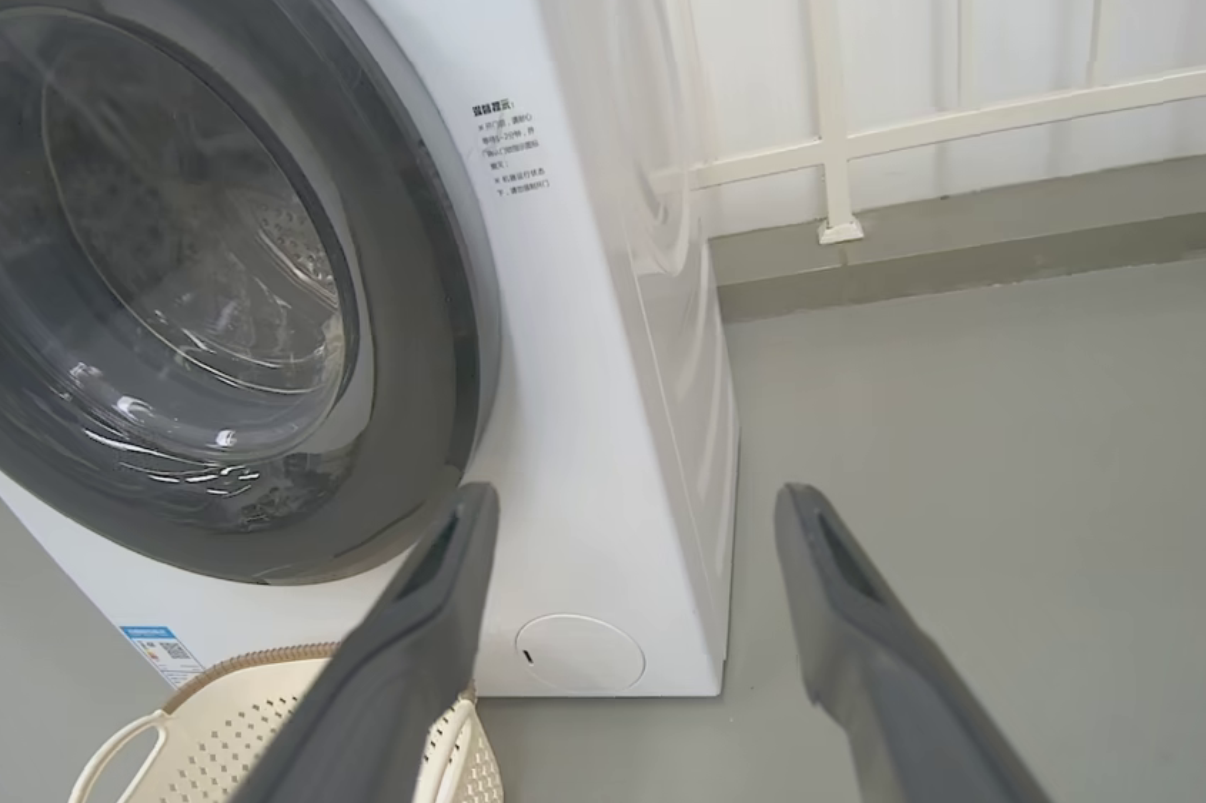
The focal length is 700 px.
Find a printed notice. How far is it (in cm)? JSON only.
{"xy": [504, 123], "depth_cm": 34.5}
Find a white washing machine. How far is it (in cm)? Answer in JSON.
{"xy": [351, 208], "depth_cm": 34.6}
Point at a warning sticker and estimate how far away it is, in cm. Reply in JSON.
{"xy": [154, 643], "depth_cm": 67.6}
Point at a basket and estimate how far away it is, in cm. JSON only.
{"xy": [219, 722], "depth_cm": 57.9}
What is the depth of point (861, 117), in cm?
111.6
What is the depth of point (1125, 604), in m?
0.572
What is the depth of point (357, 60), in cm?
30.2
